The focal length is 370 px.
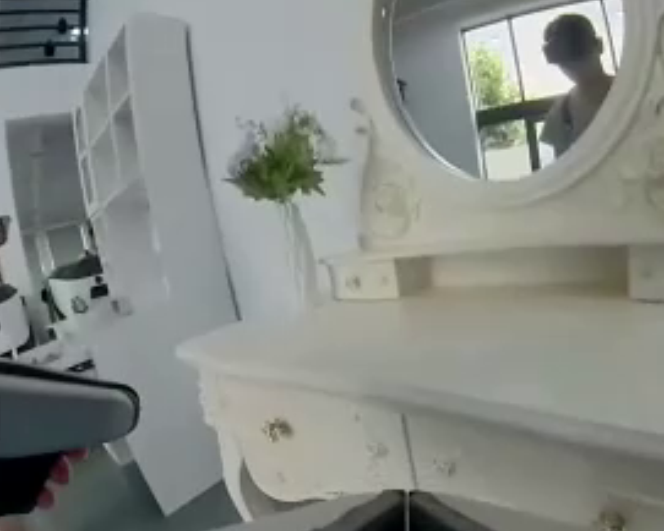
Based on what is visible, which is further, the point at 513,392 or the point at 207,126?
the point at 207,126

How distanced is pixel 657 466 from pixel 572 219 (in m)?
0.44

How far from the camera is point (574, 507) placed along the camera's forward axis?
21.0 centimetres

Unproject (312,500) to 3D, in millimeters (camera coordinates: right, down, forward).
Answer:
(-42, 353, 503)

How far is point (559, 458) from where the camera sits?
0.711 ft

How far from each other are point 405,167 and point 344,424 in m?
0.50

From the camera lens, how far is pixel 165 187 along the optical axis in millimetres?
1381

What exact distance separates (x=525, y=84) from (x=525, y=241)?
0.28 m

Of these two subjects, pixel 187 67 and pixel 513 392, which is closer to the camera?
pixel 513 392

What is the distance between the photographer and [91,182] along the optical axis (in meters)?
1.78

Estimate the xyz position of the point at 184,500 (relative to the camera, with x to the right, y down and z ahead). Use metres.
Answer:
(-0.635, 0.923, 1.329)

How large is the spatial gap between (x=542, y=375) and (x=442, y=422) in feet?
0.33

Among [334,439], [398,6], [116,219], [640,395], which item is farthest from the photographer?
[116,219]

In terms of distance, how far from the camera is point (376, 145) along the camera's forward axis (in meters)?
0.75

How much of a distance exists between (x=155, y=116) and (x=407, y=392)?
1.44 meters

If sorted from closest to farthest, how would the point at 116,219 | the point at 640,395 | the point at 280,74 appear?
the point at 640,395 → the point at 280,74 → the point at 116,219

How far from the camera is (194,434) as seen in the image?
55.40 inches

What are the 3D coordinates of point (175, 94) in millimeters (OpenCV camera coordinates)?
(-621, -663, 1396)

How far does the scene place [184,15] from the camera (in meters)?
1.41

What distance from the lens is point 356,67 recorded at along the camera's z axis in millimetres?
739

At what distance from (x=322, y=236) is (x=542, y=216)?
1.751 ft

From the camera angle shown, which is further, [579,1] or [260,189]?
[260,189]

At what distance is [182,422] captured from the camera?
1381mm
